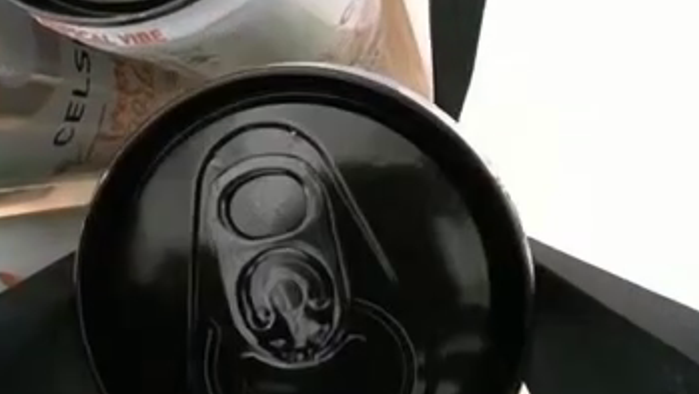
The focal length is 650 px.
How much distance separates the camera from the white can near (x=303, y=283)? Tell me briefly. The depth of the white can near (x=303, y=283) is 8.5 centimetres.
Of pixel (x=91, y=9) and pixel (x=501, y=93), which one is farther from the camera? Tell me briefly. Between pixel (x=91, y=9) and pixel (x=501, y=93), the one that lies farther from the camera is pixel (x=501, y=93).
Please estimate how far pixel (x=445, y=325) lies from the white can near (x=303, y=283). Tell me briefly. A straight line from pixel (x=445, y=325) to the white can near (x=303, y=283) would be 1.9 centimetres long.
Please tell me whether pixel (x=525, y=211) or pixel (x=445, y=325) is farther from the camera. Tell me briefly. As for pixel (x=525, y=211) and pixel (x=445, y=325), the farther away is pixel (x=525, y=211).
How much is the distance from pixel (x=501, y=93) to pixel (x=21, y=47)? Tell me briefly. Straight-line distance, pixel (x=501, y=93) to pixel (x=21, y=47): 19.8 centimetres.
